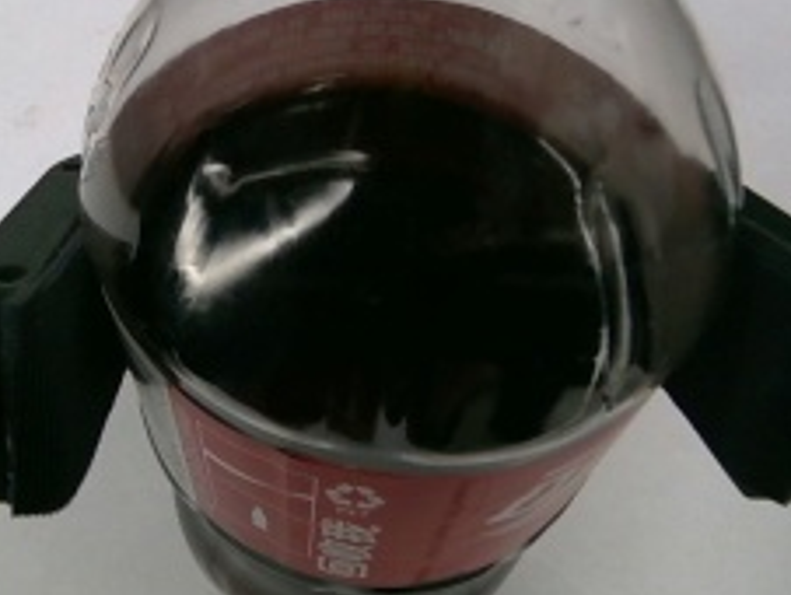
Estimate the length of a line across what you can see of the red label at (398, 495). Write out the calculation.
Physical span ≈ 4.3 cm
Edges: (192, 484), (566, 504)
Span in the image = √((566 − 192)² + (504 − 484)²) = 375 px
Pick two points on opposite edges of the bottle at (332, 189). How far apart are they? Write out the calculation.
Physical span ≈ 7.3 cm
Edges: (82, 189), (736, 189)
Span in the image = 736 − 82 = 654 px
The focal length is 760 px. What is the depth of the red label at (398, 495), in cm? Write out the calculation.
Depth = focal length × physical span ÷ span in the image = 760 × 4.3 ÷ 375 = 8.7 cm
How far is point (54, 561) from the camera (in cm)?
16.9
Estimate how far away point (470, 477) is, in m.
0.072
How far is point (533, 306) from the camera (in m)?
0.068
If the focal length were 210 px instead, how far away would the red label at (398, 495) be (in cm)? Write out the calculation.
Depth = focal length × physical span ÷ span in the image = 210 × 4.3 ÷ 375 = 2.4 cm
